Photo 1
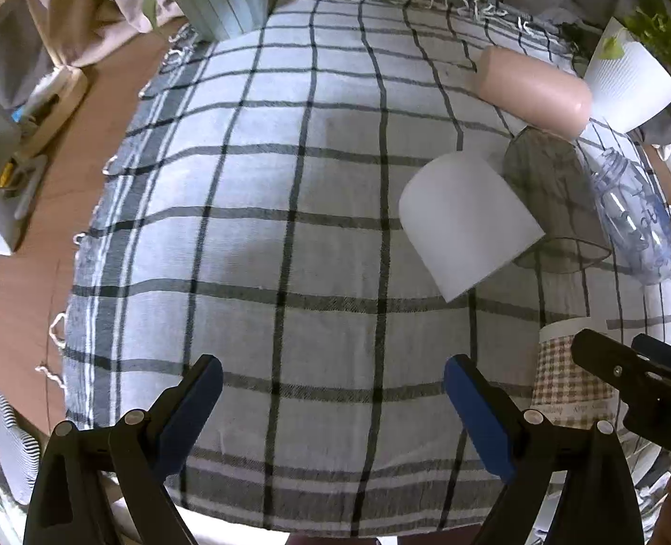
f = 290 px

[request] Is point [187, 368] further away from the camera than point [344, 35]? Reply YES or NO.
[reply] NO
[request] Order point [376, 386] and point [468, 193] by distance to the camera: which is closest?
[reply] Between point [376, 386] and point [468, 193], the one closer to the camera is point [468, 193].
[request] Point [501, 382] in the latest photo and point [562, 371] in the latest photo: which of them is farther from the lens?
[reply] Between point [501, 382] in the latest photo and point [562, 371] in the latest photo, the object deeper in the scene is point [501, 382] in the latest photo.
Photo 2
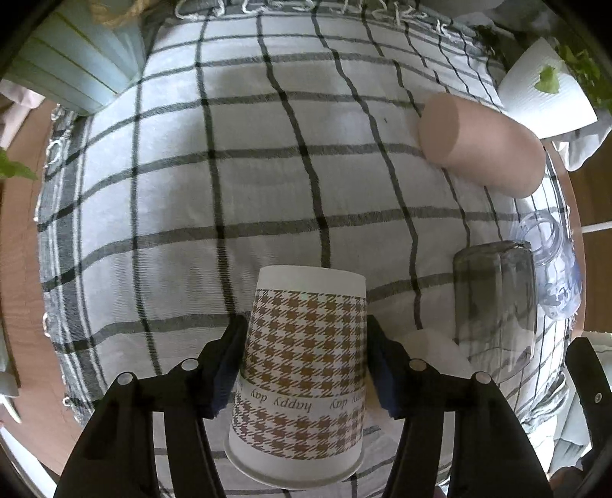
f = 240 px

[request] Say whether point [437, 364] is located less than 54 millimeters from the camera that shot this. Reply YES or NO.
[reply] NO
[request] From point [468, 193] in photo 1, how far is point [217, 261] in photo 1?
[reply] Point [468, 193] in photo 1 and point [217, 261] in photo 1 are 153 millimeters apart.
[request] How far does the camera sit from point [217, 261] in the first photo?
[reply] The distance from the camera to point [217, 261] in the first photo is 177 millimeters.
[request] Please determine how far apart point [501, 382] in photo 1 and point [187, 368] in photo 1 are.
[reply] The distance from point [501, 382] in photo 1 to point [187, 368] in photo 1 is 202 millimeters.
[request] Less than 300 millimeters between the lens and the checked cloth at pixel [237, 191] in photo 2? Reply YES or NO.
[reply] YES
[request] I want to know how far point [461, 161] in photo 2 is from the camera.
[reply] The z-distance from the camera to point [461, 161] in photo 2 is 130 millimeters.
